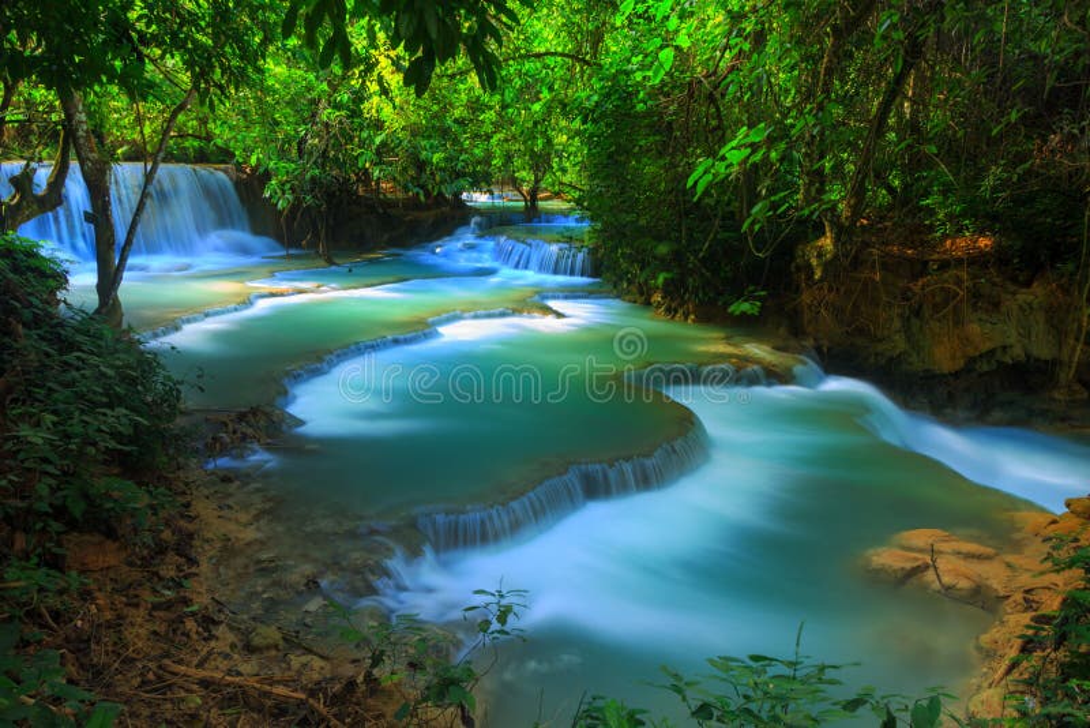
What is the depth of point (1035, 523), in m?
5.383
